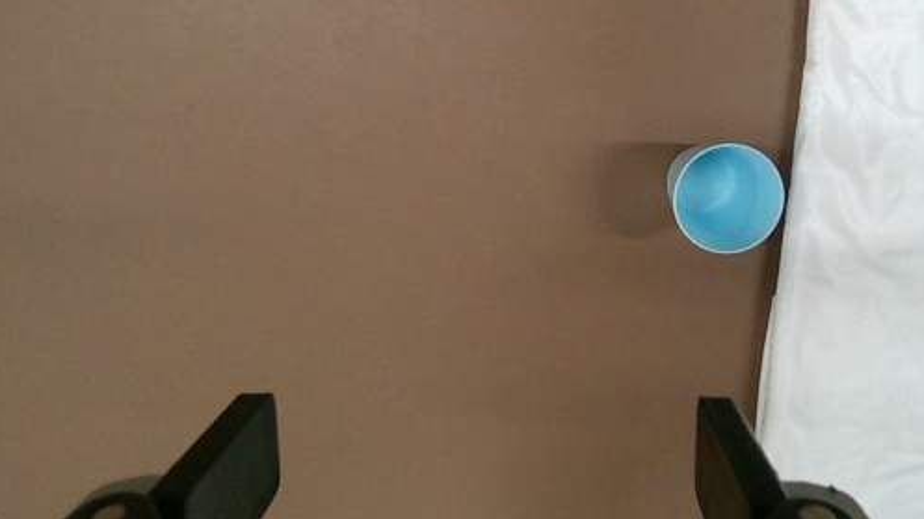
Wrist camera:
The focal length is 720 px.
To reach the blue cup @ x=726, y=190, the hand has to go right.
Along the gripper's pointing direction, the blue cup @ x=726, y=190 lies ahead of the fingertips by 404 mm.
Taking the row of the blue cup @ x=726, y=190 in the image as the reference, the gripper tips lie below it.
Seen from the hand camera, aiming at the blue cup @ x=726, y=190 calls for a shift up.
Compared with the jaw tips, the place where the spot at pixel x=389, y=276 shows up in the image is higher.
